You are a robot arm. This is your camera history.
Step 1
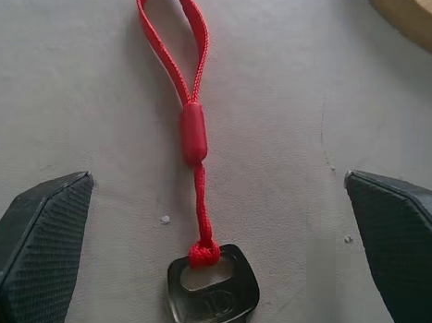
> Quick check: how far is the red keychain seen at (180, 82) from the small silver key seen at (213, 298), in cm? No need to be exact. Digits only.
6
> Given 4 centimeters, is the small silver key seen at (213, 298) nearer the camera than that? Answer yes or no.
No.
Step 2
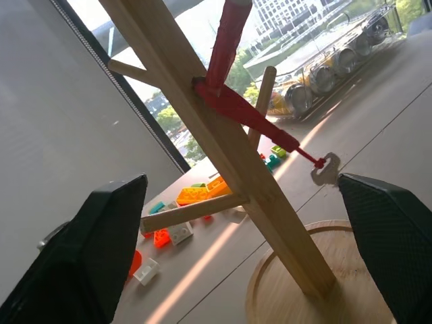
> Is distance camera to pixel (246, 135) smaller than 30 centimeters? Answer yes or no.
Yes.
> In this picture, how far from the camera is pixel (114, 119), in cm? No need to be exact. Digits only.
80
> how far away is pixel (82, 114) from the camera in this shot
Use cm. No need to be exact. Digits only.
77
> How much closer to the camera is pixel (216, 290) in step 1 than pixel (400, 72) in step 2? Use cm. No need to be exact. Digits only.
35
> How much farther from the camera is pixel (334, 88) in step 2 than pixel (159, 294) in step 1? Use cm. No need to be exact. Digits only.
45
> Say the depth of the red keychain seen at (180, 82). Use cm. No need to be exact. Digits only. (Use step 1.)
11
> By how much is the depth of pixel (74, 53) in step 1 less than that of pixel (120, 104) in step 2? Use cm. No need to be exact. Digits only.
69
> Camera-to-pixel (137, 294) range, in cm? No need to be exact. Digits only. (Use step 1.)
10
